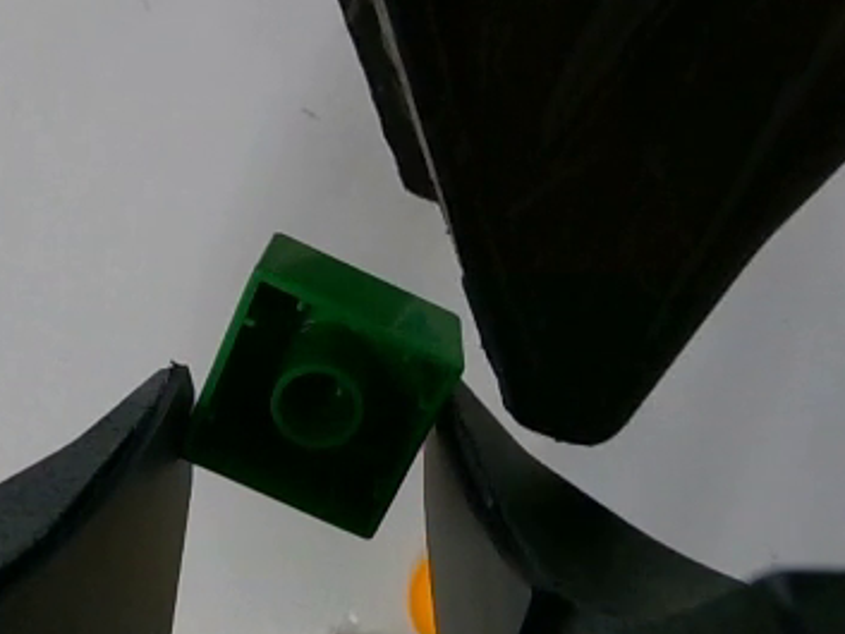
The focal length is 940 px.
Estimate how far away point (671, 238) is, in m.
0.091
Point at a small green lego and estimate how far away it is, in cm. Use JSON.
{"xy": [336, 369], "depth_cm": 12.6}
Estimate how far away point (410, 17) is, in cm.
7.9
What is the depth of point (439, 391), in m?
0.128
